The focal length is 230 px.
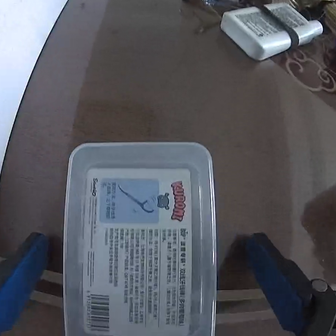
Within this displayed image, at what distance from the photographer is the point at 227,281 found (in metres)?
0.11

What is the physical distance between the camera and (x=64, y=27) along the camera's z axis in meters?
0.16

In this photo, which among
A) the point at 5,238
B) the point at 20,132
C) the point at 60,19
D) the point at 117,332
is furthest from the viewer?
the point at 60,19

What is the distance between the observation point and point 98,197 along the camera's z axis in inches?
3.80

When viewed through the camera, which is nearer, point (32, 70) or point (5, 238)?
point (5, 238)

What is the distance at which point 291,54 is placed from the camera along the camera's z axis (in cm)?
16.7

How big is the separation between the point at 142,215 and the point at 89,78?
0.332 ft

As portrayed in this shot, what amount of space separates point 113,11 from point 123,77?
0.269 ft

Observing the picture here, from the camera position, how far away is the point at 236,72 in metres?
0.15

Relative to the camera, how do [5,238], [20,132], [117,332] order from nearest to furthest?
[117,332], [5,238], [20,132]

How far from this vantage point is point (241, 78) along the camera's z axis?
152 mm

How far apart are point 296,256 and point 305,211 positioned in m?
0.03

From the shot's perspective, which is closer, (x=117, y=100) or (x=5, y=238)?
(x=5, y=238)

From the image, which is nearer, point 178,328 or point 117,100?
point 178,328

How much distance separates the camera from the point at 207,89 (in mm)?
146

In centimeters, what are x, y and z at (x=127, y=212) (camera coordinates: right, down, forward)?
(-1.7, 1.9, 9.5)

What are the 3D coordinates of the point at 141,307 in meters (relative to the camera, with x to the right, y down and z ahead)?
(-0.010, 0.057, 0.084)

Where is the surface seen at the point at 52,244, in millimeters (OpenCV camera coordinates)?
(-61, 41, 109)

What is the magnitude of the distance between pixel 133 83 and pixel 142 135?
38 mm

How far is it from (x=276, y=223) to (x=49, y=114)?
0.504ft

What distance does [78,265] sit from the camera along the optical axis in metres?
0.09

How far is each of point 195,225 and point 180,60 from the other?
0.376ft

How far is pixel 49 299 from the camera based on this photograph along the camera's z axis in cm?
10.0
